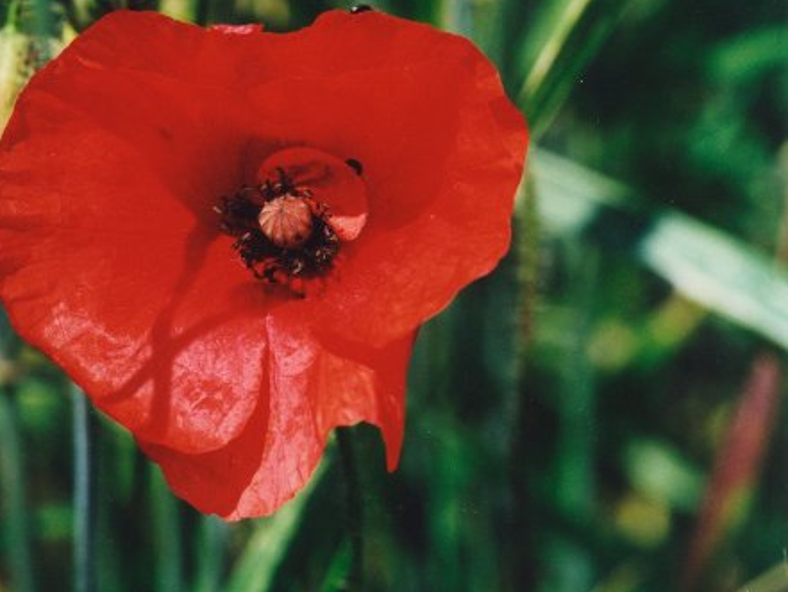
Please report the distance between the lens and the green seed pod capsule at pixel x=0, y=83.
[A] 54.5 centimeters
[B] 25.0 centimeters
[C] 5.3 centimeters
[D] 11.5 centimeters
[B]
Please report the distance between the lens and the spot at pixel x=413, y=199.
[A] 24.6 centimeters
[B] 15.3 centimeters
[A]
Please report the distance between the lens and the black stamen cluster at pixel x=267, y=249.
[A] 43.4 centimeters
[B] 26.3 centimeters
[B]
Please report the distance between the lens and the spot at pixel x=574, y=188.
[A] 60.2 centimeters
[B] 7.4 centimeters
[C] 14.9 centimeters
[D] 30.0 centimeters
[D]
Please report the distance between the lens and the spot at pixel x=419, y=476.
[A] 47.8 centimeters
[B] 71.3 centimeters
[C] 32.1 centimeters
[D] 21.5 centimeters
[C]
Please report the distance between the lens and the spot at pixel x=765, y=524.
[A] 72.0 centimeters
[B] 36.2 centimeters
[B]
